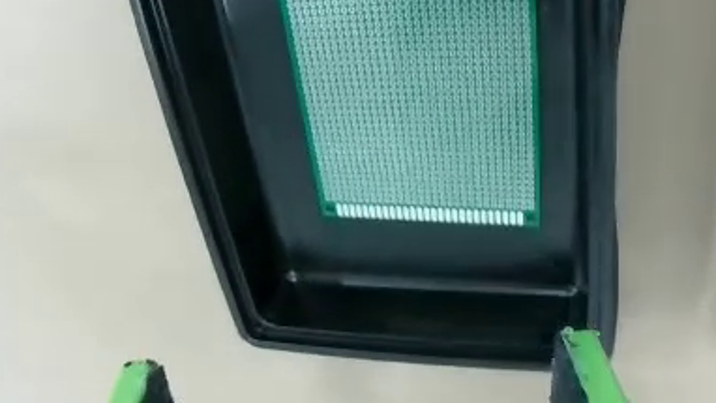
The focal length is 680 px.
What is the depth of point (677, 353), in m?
0.246
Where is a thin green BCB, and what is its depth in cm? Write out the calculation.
Location: (411, 45)
Opposite edges: (291, 61), (536, 45)
Size in pixels = sqrt((536 - 291)**2 + (61 - 45)**2) = 246 px
True size ~ 7.9 cm
Distance = focal length * true size / size in pixels = 680 * 7.9 / 246 = 21.8 cm
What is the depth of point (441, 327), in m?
0.241
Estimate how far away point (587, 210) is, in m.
0.204
